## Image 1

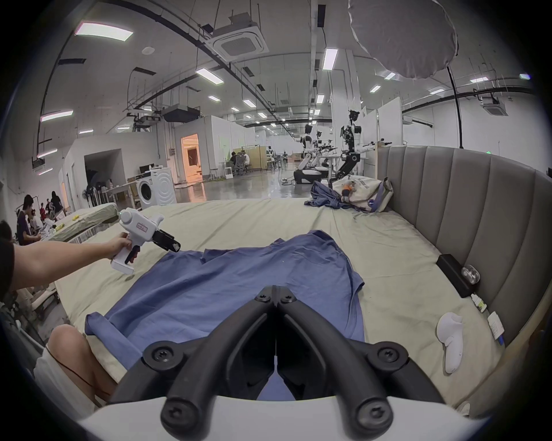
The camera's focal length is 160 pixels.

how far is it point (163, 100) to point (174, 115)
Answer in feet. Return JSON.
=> {"estimate_ft": 4.2}
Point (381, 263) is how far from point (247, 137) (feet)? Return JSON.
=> {"estimate_ft": 27.7}
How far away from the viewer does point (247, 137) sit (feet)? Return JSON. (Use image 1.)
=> {"estimate_ft": 24.5}
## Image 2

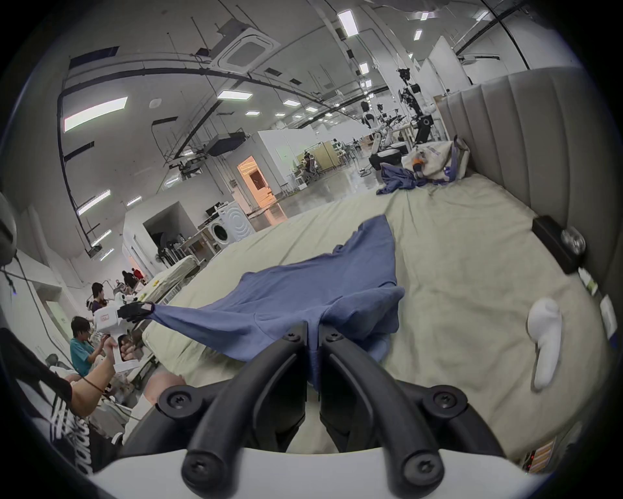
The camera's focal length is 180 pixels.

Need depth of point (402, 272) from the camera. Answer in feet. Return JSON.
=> {"estimate_ft": 1.2}
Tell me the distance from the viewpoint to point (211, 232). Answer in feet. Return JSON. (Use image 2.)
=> {"estimate_ft": 10.9}
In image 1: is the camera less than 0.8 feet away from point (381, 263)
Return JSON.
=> {"estimate": false}
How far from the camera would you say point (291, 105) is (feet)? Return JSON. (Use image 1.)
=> {"estimate_ft": 23.0}
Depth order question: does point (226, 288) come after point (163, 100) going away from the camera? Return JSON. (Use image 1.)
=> {"estimate": false}
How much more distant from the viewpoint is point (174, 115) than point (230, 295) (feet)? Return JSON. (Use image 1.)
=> {"estimate_ft": 16.0}
